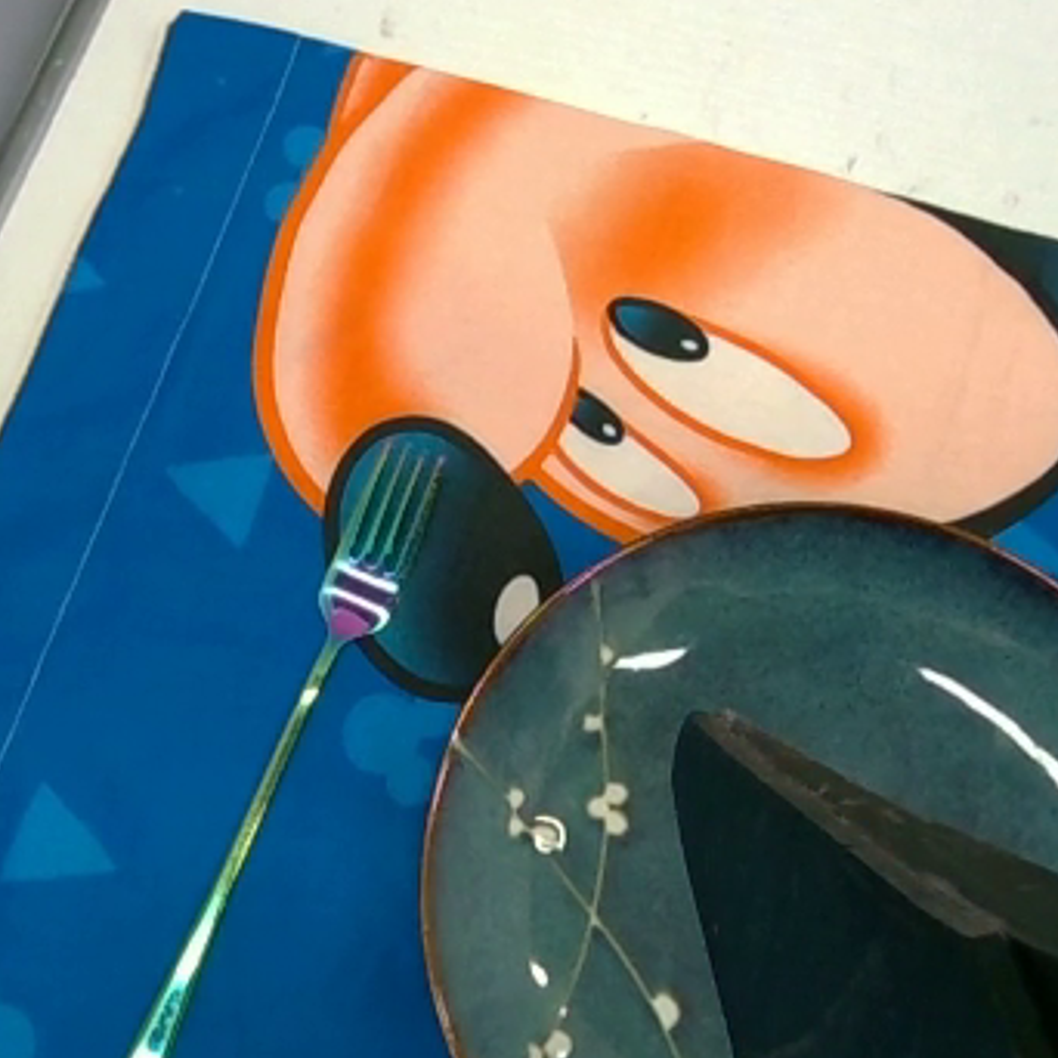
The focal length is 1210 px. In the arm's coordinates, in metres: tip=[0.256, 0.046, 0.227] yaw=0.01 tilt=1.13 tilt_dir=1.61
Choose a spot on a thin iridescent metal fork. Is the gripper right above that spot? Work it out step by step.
Thin iridescent metal fork: pixel (378, 549)
Spot straight below the gripper: (398, 827)
Error right in the image ≈ -0.005 m
Error up in the image ≈ 0.083 m
Image right, in the arm's axes = (cos(yaw), sin(yaw)) = (cos(0.01), sin(0.01)) = (1.000, 0.010)
Image up, in the arm's axes = (-sin(yaw), cos(yaw)) = (-0.010, 1.000)
Move = error right * image right + error up * image up = -0.005 * (1.000, 0.010) + 0.083 * (-0.010, 1.000) = (-0.006, 0.083) m
New position = tip + move = (0.256, 0.046) + (-0.006, 0.083) = (0.250, 0.129) m
Length of the move = sqrt((-0.006)^2 + 0.083^2) = 0.083 m
Lined up (within 0.02 m)? 0.083 >= 0.02, so no
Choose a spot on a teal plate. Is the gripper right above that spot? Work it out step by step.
Teal plate: pixel (920, 663)
Spot straight below the gripper: (398, 827)
Error right in the image ≈ 0.148 m
Error up in the image ≈ 0.044 m
Image right, in the arm's axes = (cos(yaw), sin(yaw)) = (cos(0.01), sin(0.01)) = (1.000, 0.010)
Image up, in the arm's axes = (-sin(yaw), cos(yaw)) = (-0.010, 1.000)
Move = error right * image right + error up * image up = 0.148 * (1.000, 0.010) + 0.044 * (-0.010, 1.000) = (0.148, 0.045) m
New position = tip + move = (0.256, 0.046) + (0.148, 0.045) = (0.404, 0.091) m
Length of the move = sqrt(0.148^2 + 0.045^2) = 0.155 m
Lined up (within 0.02 m)? 0.155 >= 0.02, so no
